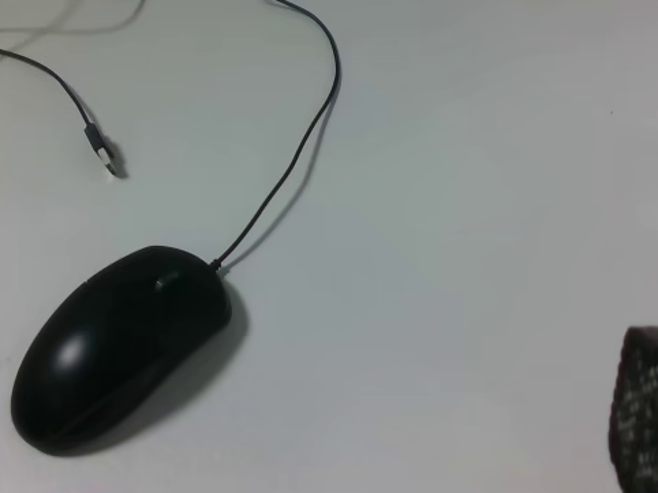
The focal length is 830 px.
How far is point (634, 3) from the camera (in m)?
0.551
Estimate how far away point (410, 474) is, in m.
0.364
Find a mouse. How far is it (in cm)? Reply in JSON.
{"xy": [123, 347], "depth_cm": 36.8}
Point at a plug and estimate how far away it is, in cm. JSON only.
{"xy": [105, 153], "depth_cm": 47.3}
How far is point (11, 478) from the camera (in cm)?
37.1
